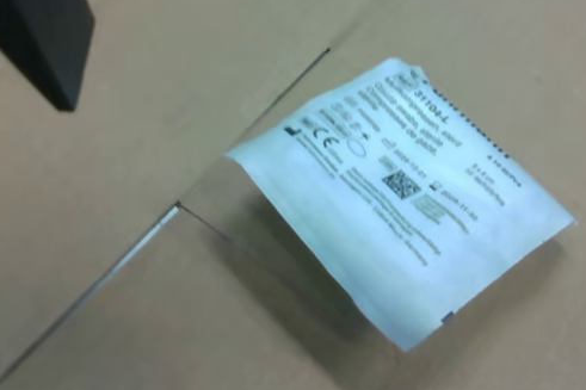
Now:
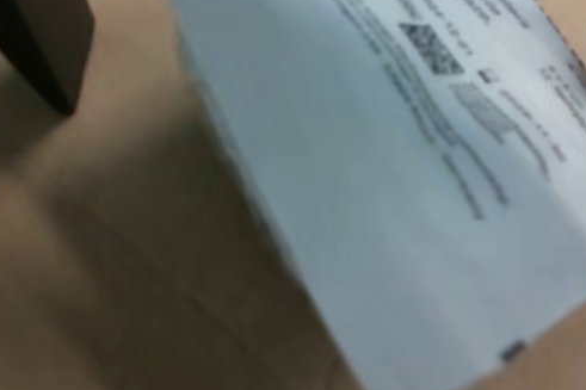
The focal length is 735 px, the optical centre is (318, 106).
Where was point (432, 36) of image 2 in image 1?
[402, 175]
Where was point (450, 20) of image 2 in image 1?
[412, 161]
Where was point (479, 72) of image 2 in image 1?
[429, 185]
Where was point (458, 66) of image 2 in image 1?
[418, 187]
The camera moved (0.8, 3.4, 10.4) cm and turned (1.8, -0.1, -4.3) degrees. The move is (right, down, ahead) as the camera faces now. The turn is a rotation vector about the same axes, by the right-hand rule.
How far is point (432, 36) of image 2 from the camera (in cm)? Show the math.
Same point in image 1: (402, 175)
Lens distortion: small
With the camera's turn undone = (402, 175) rotated by (-1.8, 0.1, 4.3) degrees = (397, 205)
Shift in y = 205 - 36 = 169 px
Pixels from centre = 205 - 106 = 99 px
Depth = (focal length × move down - pixels from centre × move ahead) / shift = (735 × 3.4 - 99 × 10.4) / 169 = (2499 - 1029.6) / 169 = 1469.4 / 169 = 8.7 cm
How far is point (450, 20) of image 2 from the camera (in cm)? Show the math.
Same point in image 1: (412, 161)
Lens distortion: small
With the camera's turn undone = (412, 161) rotated by (-1.8, 0.1, 4.3) degrees = (408, 191)
Shift in y = 191 - 20 = 171 px
Pixels from centre = 191 - 106 = 85 px
Depth = (focal length × move down - pixels from centre × move ahead) / shift = (735 × 3.4 - 85 × 10.4) / 171 = (2499 - 884) / 171 = 1615 / 171 = 9.4 cm
